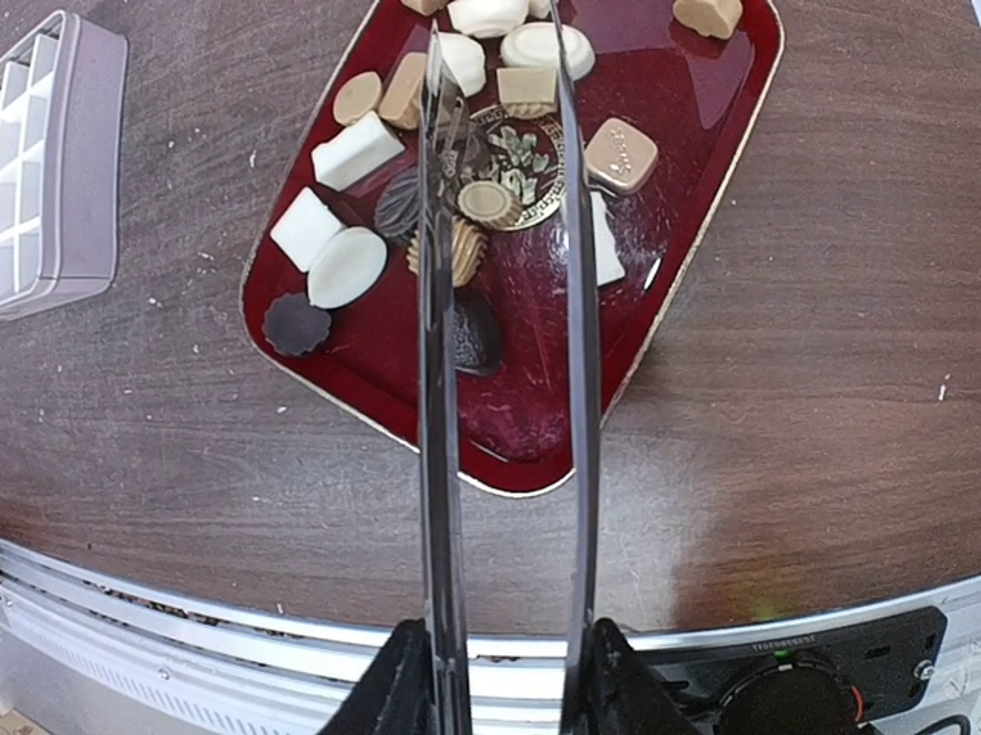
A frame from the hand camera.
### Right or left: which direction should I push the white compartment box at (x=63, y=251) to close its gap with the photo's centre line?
right

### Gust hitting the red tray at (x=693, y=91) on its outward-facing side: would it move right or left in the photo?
left

